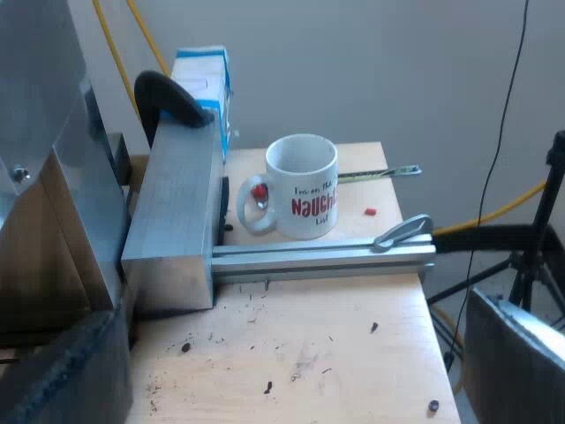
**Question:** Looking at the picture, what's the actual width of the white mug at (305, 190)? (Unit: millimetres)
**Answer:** It measures about 106 millimetres.

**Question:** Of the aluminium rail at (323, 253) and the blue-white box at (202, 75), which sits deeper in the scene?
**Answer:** My answer is the blue-white box.

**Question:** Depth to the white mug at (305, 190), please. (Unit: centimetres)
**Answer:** About 59.7 centimetres.

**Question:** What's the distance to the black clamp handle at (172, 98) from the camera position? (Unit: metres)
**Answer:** The black clamp handle at (172, 98) sits about 0.695 metres away.

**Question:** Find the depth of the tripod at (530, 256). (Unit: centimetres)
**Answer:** Looks like 106.1 centimetres.

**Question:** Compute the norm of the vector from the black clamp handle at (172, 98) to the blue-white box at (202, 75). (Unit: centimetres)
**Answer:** roughly 13.2 centimetres

